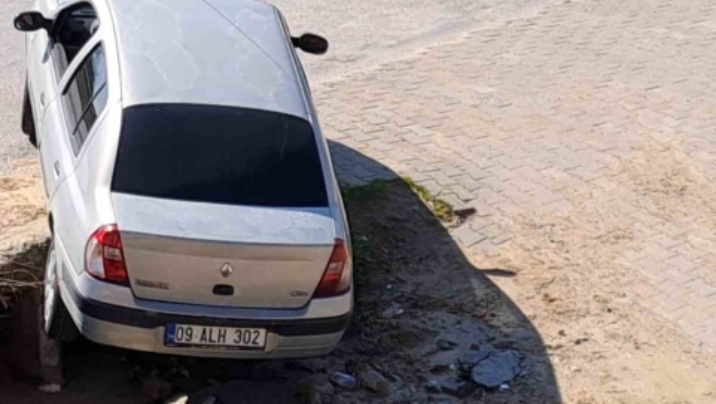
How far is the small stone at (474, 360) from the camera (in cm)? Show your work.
Opposite edges: (460, 370), (487, 349)
True size ≈ 20.7 cm
Size in pixels = sqrt((487 - 460)^2 + (370 - 349)^2) = 34 px
Focal length ≈ 1330 px
Depth = focal length * true size / size in pixels = 1330 * 20.7 / 34 = 809.7 cm
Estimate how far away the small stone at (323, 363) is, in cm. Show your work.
Opposite edges: (296, 364), (345, 363)
True size ≈ 29.2 cm
Size in pixels = sqrt((345 - 296)^2 + (364 - 363)^2) = 49 px
Depth = focal length * true size / size in pixels = 1330 * 29.2 / 49 = 792.6 cm
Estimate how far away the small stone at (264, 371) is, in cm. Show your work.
Opposite edges: (248, 372), (285, 368)
True size ≈ 21.9 cm
Size in pixels = sqrt((285 - 248)^2 + (372 - 368)^2) = 37 px
Depth = focal length * true size / size in pixels = 1330 * 21.9 / 37 = 787.2 cm
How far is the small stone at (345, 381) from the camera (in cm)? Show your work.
Opposite edges: (328, 377), (358, 383)
True size ≈ 17.2 cm
Size in pixels = sqrt((358 - 328)^2 + (383 - 377)^2) = 31 px
Depth = focal length * true size / size in pixels = 1330 * 17.2 / 31 = 737.9 cm
